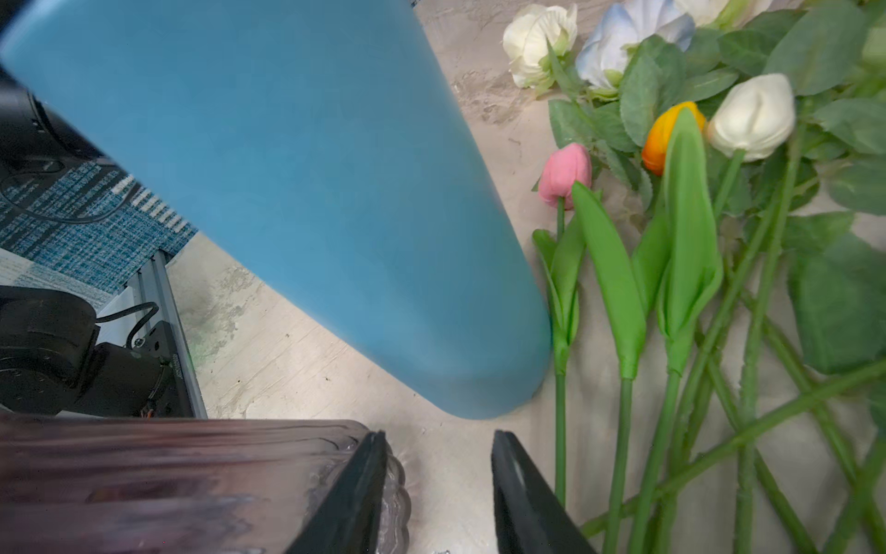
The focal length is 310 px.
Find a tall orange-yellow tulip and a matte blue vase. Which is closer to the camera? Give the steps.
Tall orange-yellow tulip: at (653, 137), depth: about 20.3 cm
Matte blue vase: at (278, 112), depth: about 5.9 cm
Comparison: 5.9 < 20.3
Closer: matte blue vase
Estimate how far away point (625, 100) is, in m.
0.213
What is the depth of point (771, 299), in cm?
17.2
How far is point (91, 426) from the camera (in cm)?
9.7
